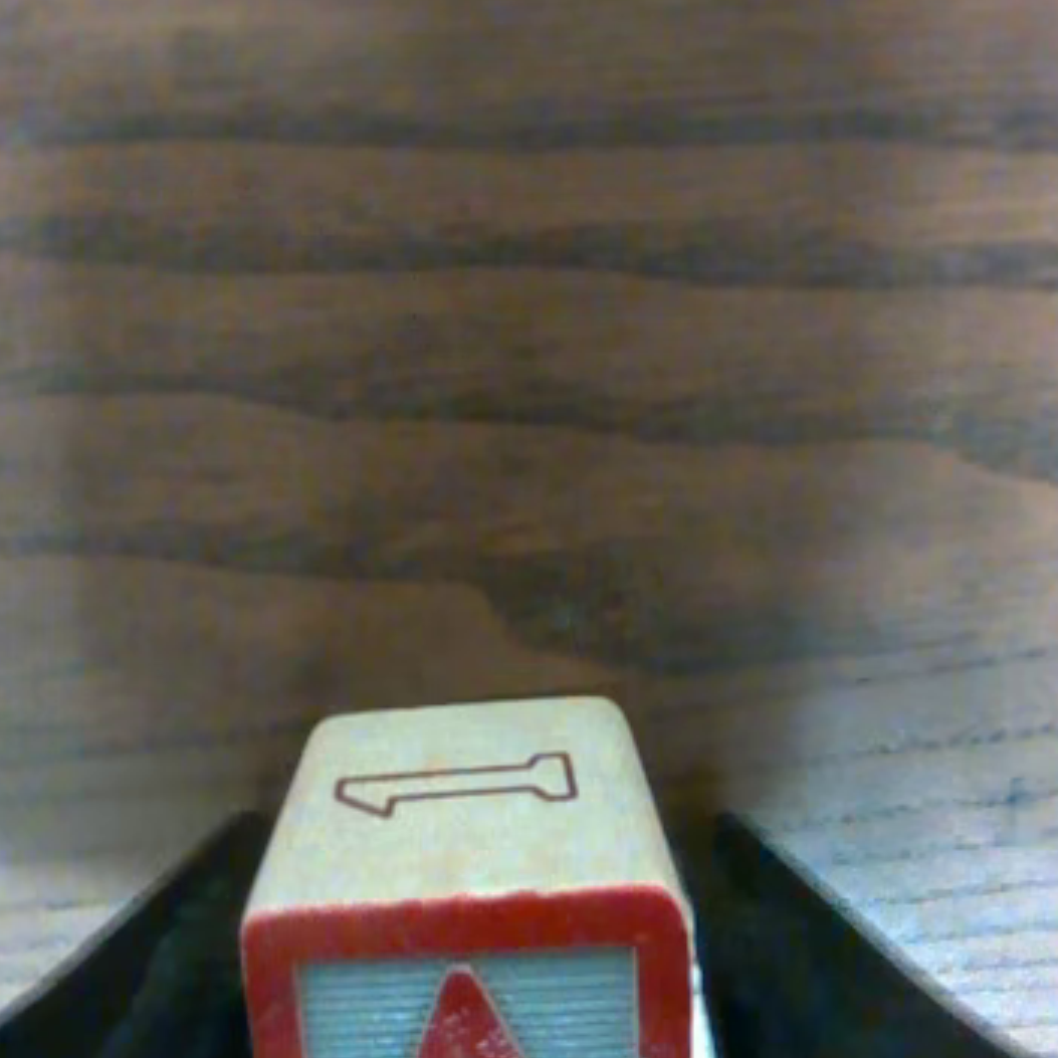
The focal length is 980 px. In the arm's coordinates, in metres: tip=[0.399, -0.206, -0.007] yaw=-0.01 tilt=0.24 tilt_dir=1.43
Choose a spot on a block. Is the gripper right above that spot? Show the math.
Block: pixel (465, 917)
Where the gripper would land: (467, 871)
Error right in the picture ≈ 0.000 m
Error up in the picture ≈ 0.015 m, ignoring height (the point only appears below the landing spot because of the viewpoint)
Picture right, in the arm's axes = (cos(yaw), sin(yaw)) = (cos(-0.01), sin(-0.01)) = (1.000, -0.010)
Picture up, in the arm's axes = (-sin(yaw), cos(yaw)) = (0.010, 1.000)
Move = error right * picture right + error up * picture up = 0.000 * (1.000, -0.010) + 0.015 * (0.010, 1.000) = (0.000, 0.015) m
New position = tip + move = (0.399, -0.206) + (0.000, 0.015) = (0.399, -0.191) m
Distance to move = sqrt(0.000^2 + 0.015^2) = 0.015 m
Lined up (within 0.02 m)? 0.015 < 0.02, so yes
